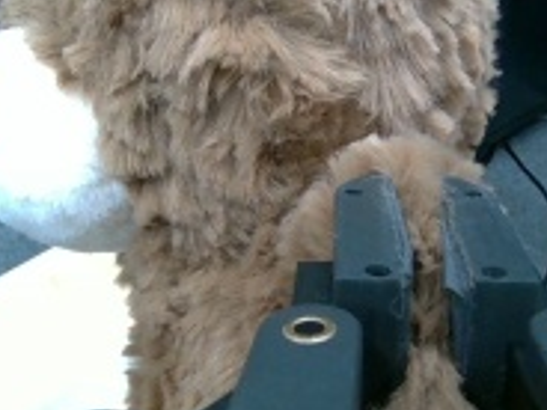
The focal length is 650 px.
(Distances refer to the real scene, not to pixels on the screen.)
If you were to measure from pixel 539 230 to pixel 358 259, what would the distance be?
5.103 feet

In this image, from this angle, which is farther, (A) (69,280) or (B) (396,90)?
(A) (69,280)

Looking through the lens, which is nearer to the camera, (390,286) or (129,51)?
(390,286)

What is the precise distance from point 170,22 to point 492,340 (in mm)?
77

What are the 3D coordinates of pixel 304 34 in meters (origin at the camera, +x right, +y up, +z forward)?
(0.006, 0.031, 0.117)

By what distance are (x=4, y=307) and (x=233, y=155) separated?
55.3 centimetres

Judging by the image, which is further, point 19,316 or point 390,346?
point 19,316

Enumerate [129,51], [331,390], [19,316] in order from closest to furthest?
[331,390] → [129,51] → [19,316]

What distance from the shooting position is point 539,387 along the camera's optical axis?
0.067 m

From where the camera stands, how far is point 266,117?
116 mm

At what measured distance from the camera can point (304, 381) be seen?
65 millimetres

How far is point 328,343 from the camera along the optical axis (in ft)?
0.230

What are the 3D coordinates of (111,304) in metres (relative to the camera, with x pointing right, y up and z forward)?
(-0.143, -0.090, 0.604)

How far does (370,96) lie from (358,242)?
0.042m

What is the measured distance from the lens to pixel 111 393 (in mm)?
391

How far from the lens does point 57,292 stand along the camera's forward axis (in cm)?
62.2

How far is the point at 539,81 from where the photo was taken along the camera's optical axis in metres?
1.687

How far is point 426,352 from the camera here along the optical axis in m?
0.085

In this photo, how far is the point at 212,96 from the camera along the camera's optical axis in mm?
116

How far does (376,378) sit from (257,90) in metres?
0.056

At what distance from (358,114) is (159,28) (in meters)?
0.038

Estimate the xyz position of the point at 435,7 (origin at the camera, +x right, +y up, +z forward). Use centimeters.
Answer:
(3.3, 4.0, 12.7)

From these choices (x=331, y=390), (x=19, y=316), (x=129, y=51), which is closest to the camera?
(x=331, y=390)
